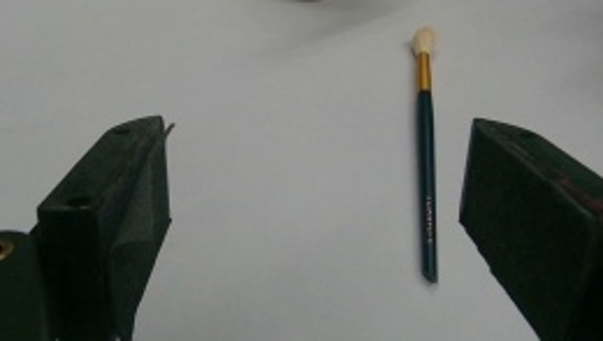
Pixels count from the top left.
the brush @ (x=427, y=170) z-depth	22.6 cm
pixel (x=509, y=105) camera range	27.9 cm
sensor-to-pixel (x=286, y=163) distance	21.7 cm
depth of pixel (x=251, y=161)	21.4 cm
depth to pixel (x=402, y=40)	30.2 cm
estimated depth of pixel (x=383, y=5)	32.6 cm
